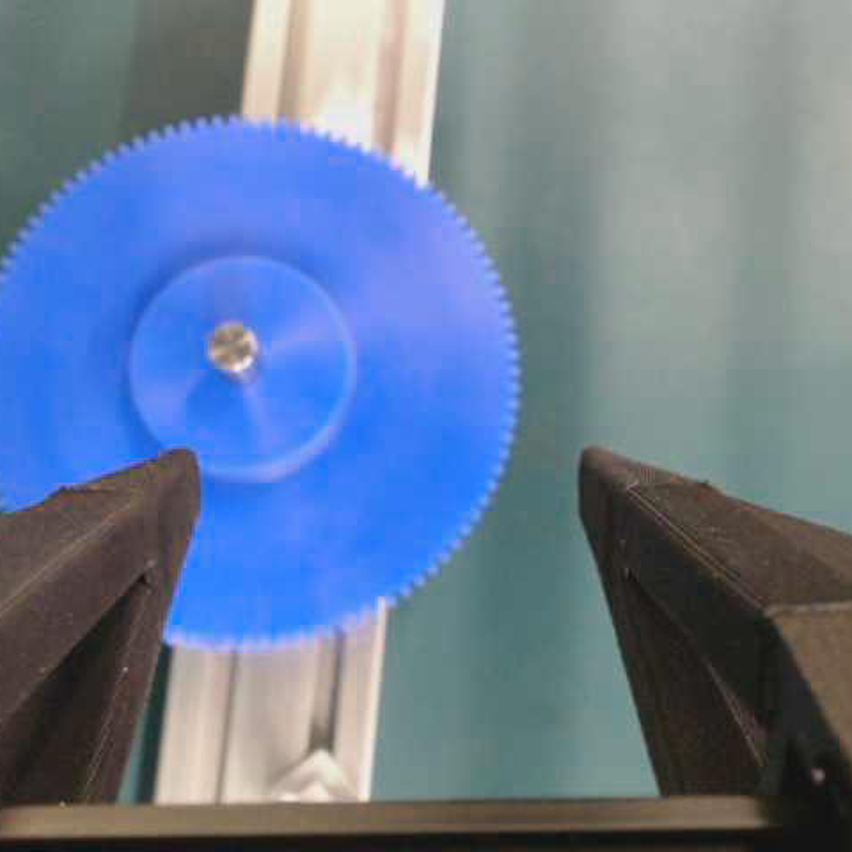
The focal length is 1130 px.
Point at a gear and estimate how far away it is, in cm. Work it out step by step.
Pixel: (247, 293)
Opposite edges: (39, 212), (462, 539)
Apparent size = sqrt((462 - 39)**2 + (539 - 212)**2) = 535 px
Physical size ~ 15.0 cm
Depth = focal length * physical size / apparent size = 1130 * 15.0 / 535 = 31.7 cm
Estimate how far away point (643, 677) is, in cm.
13.6
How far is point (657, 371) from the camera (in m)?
0.37
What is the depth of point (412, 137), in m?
0.35
